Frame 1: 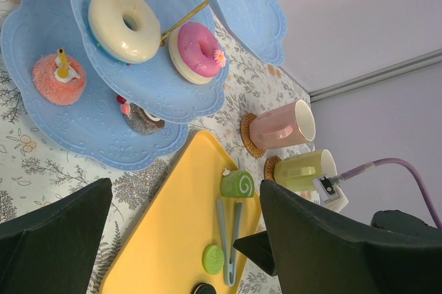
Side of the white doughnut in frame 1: left.
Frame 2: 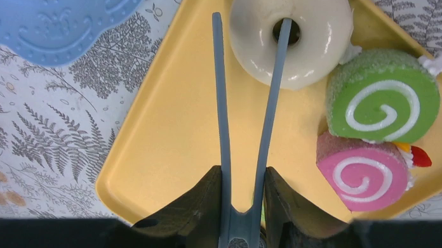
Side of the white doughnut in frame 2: right.
